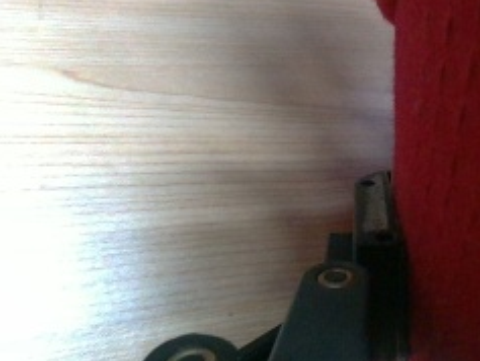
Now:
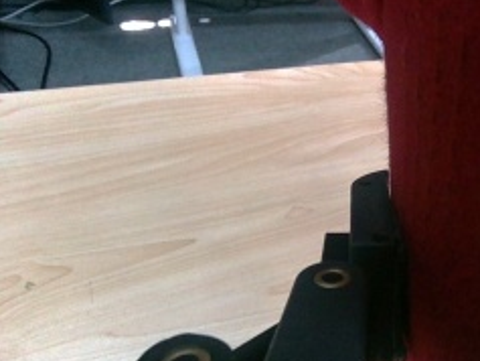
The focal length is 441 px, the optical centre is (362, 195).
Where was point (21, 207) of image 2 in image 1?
out of view
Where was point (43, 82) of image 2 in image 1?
out of view
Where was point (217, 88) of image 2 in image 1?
out of view
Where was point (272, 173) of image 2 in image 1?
out of view
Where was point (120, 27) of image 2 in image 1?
out of view
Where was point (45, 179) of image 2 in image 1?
out of view
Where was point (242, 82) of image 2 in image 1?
out of view
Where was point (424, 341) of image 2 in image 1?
on the gripper
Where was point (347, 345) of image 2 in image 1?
on the gripper
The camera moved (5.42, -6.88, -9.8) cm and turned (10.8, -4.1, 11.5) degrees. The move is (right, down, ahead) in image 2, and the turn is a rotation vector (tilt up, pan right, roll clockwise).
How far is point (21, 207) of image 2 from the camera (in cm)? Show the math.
Same point in image 1: out of view, so can't triangulate
Estimated depth ≈ 28.3 cm
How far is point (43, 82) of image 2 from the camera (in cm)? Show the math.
Same point in image 1: out of view, so can't triangulate
Estimated depth ≈ 128.3 cm
